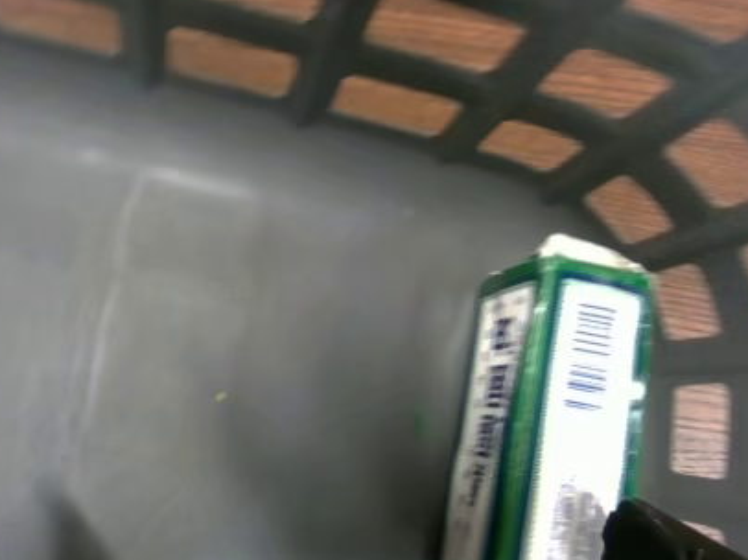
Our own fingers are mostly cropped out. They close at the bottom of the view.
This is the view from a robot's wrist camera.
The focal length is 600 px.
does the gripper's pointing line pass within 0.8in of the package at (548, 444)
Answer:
No
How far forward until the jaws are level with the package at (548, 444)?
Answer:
2.3cm ahead.
